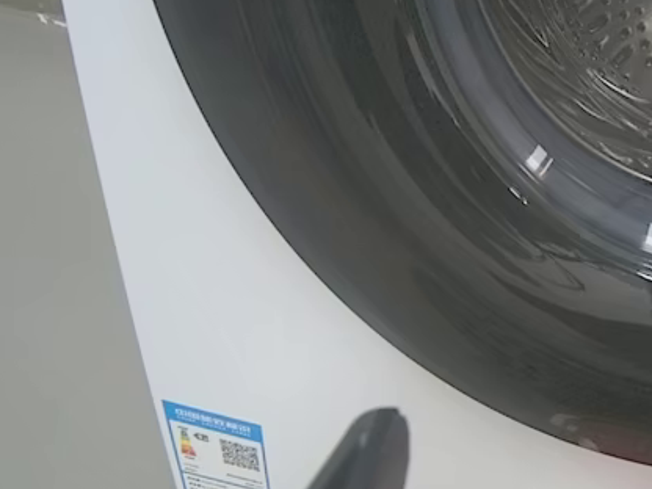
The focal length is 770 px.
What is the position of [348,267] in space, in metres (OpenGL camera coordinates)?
(0.011, -0.010, -0.361)

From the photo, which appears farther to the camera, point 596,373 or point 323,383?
point 323,383

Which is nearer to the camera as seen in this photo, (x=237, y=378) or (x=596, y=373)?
(x=596, y=373)

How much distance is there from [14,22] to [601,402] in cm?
116.9

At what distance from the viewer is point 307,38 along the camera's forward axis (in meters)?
0.317

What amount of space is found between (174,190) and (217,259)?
0.140ft

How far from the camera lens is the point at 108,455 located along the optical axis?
68.0 centimetres

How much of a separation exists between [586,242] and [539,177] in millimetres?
38

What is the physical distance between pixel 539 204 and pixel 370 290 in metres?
0.088

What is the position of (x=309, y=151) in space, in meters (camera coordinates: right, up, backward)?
(-0.006, 0.038, -0.337)

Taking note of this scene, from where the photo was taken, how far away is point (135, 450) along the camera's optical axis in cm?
67.8

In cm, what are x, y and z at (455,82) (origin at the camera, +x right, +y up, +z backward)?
(5.5, 7.1, -33.7)

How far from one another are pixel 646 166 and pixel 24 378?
592 mm

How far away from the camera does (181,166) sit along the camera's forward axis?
0.409m

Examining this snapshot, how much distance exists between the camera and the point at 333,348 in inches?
17.57

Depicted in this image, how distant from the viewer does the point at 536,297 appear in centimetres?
34.4

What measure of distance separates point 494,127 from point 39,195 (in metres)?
0.709

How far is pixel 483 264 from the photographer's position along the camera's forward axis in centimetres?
34.4

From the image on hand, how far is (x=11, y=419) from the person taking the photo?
0.717m

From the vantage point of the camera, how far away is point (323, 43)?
0.317 m
